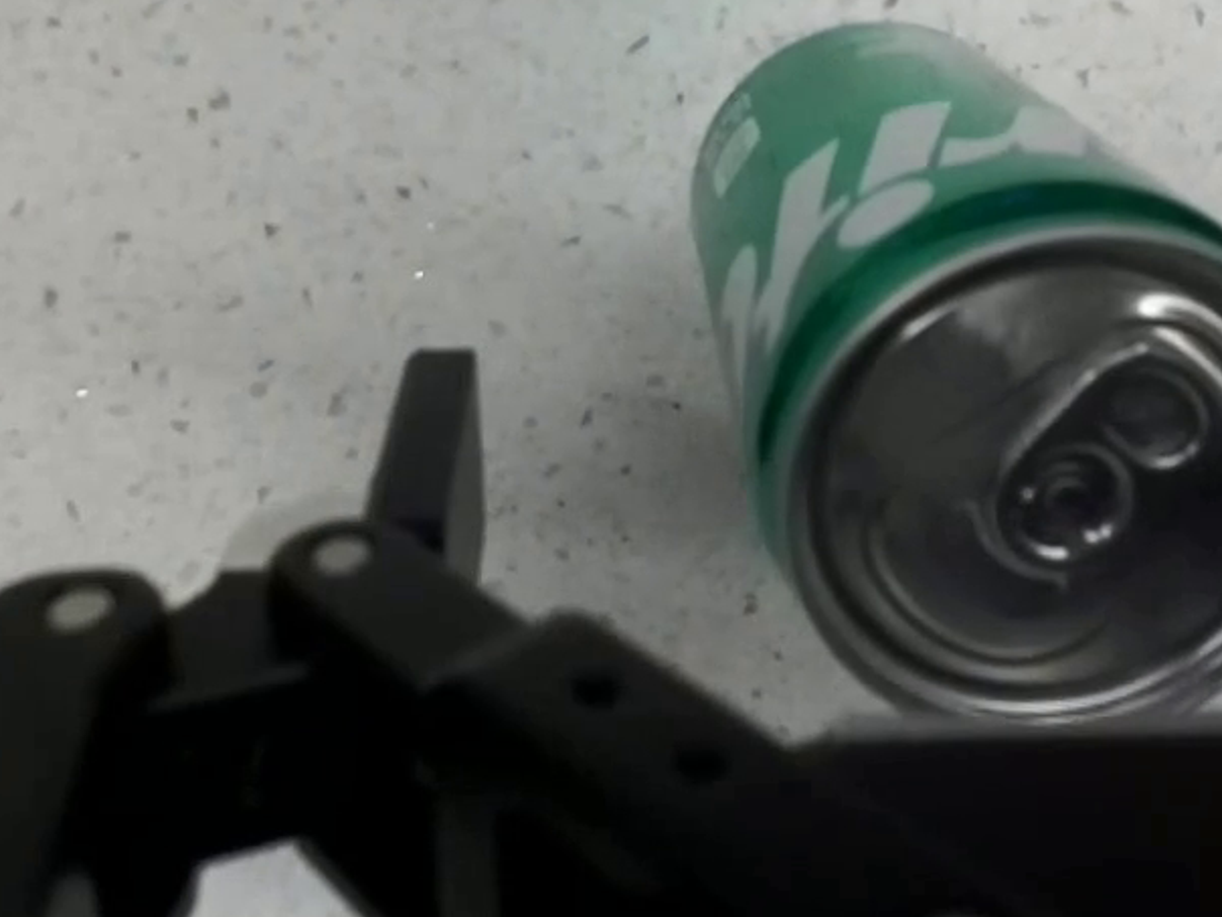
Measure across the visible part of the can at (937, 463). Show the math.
Physical size ≈ 5.6 cm
Endpoints: (819, 629), (1145, 175)
Size in the image = √((1145 - 819)² + (629 - 175)²) = 559 px
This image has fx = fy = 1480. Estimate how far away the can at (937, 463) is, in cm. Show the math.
Depth = focal length × physical size / size in the image = 1480 × 5.6 / 559 = 14.8 cm
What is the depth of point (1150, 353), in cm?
14.4
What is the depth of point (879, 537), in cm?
14.9
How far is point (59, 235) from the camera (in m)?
0.231
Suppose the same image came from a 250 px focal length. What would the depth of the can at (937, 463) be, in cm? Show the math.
Depth = focal length × physical size / size in the image = 250 × 5.6 / 559 = 2.5 cm
